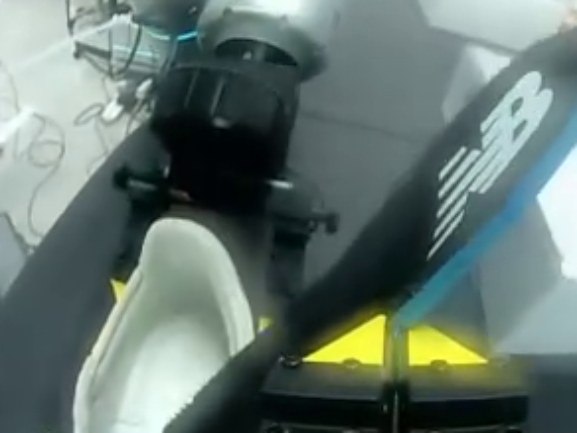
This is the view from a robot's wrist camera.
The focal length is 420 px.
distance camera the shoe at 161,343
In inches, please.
Roughly 9.2 in from the viewpoint.
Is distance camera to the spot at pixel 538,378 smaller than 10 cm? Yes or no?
No.
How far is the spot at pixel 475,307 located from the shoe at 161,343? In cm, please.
Close to 24.2 cm.
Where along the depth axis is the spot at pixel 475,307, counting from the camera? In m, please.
I'd say 0.315 m.
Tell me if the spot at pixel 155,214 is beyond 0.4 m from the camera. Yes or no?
No.
